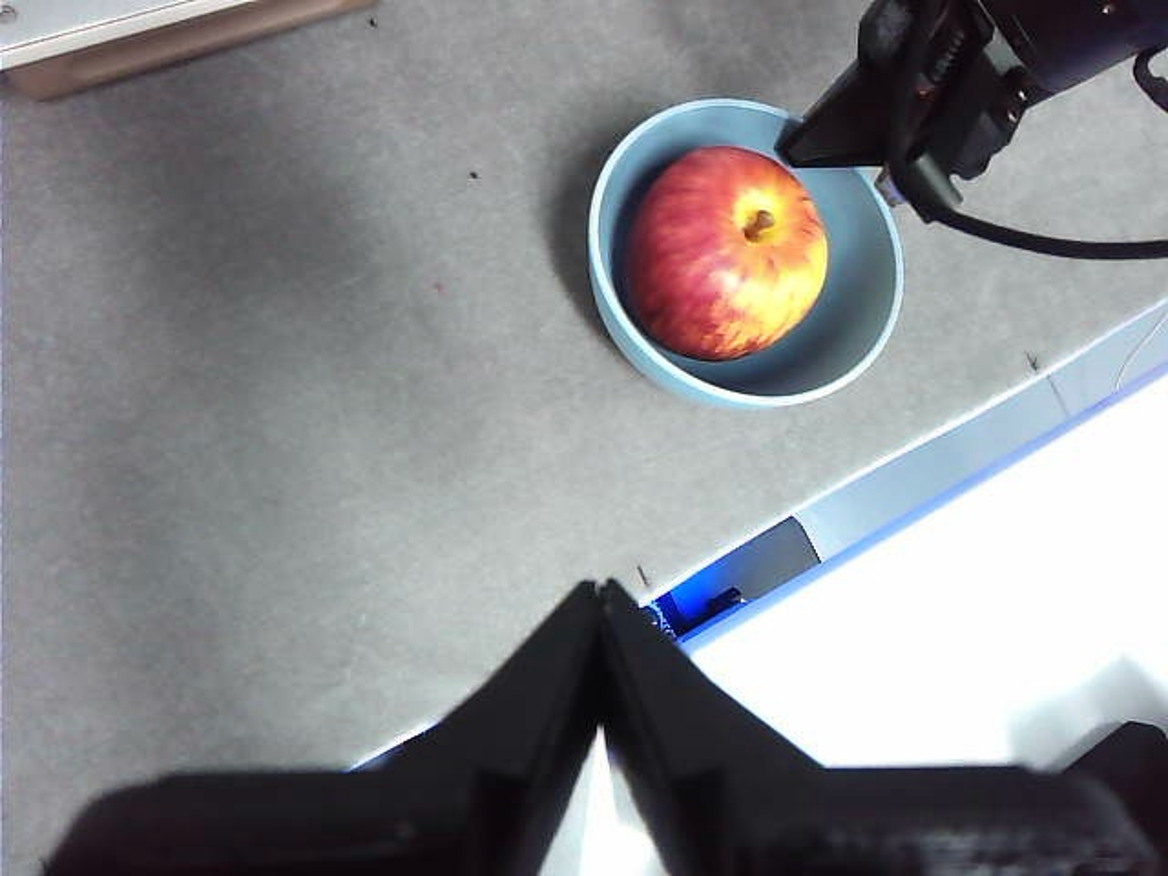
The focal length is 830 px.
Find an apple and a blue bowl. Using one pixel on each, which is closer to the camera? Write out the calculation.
Apple: pixel (727, 238), depth ~ 28.5 cm
Blue bowl: pixel (845, 329), depth ~ 31.4 cm
Compare the depths: 28.5 < 31.4
Answer: apple
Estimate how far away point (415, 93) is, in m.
0.334
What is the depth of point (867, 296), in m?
0.315
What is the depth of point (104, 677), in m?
0.276
